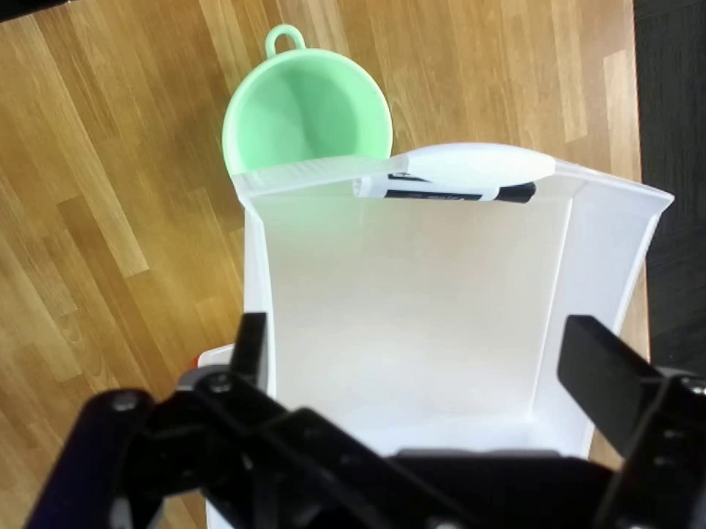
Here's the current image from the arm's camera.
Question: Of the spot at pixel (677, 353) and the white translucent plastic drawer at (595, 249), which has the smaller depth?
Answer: the white translucent plastic drawer at (595, 249)

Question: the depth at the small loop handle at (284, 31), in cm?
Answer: ~49.6cm

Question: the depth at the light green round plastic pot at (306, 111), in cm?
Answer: ~52.4cm

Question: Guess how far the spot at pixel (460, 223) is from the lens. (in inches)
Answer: ~14.4in

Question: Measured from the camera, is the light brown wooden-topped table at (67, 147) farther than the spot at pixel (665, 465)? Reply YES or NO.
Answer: YES

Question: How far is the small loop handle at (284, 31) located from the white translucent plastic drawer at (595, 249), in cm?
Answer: ~32.9cm

